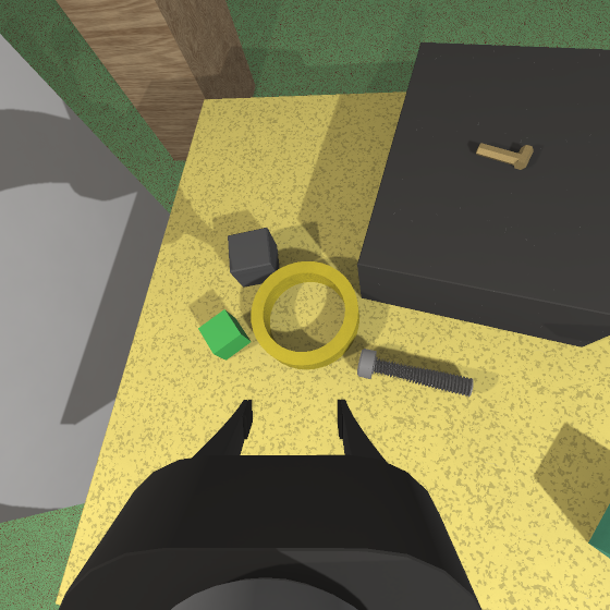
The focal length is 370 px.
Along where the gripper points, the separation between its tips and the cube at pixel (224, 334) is 16.3 cm.
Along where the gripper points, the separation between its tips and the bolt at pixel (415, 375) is 13.0 cm.
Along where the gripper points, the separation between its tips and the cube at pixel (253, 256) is 18.8 cm.
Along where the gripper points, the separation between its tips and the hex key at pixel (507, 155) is 14.3 cm.
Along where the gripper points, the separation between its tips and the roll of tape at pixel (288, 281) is 19.7 cm.
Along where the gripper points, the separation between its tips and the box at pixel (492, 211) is 12.9 cm.
